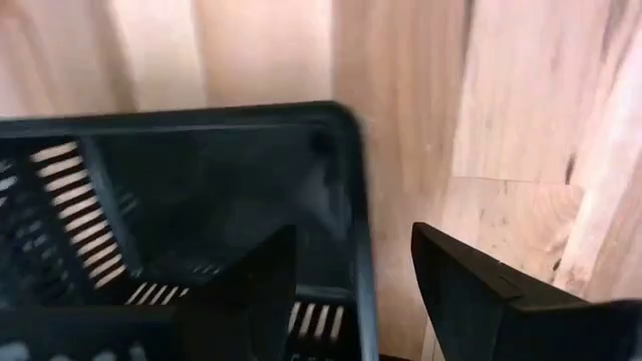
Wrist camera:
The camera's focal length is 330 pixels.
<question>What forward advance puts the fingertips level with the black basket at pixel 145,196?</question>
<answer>Roughly 57 mm.</answer>
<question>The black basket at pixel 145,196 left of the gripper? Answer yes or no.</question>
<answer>Yes.</answer>
